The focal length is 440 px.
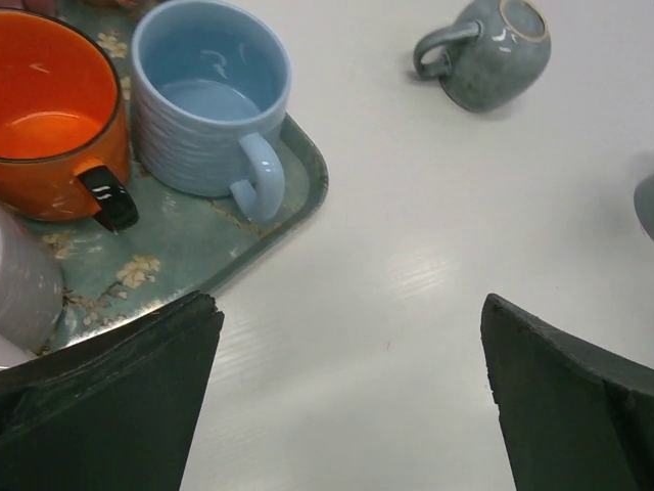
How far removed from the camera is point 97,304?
0.282m

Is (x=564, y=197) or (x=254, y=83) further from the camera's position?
(x=564, y=197)

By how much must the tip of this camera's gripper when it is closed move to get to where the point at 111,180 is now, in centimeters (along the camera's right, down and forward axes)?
(-11.6, -5.1, 8.5)

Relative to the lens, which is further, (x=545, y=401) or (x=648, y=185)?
(x=648, y=185)

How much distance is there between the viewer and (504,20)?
0.370 meters

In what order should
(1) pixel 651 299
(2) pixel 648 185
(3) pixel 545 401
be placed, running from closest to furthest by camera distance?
(3) pixel 545 401 < (1) pixel 651 299 < (2) pixel 648 185

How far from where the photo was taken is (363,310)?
0.337 meters

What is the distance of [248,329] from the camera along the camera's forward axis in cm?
30.8

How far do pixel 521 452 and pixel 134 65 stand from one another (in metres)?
0.254

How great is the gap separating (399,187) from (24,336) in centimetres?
28.0

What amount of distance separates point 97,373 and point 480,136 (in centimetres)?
42.3

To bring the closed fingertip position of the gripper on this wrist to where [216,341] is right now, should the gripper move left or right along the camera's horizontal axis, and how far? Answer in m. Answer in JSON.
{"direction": "left", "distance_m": 0.044}

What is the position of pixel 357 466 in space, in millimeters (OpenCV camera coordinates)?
(21, 150, 297)

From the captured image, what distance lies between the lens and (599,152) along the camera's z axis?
0.484m

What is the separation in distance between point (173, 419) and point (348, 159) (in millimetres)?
293

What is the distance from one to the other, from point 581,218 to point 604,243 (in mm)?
36

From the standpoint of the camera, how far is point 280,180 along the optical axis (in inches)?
10.50

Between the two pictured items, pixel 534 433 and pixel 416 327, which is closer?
pixel 534 433

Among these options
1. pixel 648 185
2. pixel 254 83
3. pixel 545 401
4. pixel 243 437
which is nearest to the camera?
pixel 545 401

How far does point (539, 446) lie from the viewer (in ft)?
0.308

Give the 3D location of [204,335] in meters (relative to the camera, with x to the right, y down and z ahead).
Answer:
(-0.037, 0.027, 0.139)

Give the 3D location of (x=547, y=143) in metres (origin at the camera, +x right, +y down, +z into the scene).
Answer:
(0.238, -0.110, 0.461)

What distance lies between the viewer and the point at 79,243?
0.290m

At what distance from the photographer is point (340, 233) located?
1.157 feet

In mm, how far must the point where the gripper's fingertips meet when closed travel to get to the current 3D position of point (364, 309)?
191

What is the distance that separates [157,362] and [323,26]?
1.286 ft

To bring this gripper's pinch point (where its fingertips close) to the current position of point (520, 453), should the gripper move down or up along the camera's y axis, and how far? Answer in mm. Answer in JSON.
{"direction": "down", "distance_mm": 33}
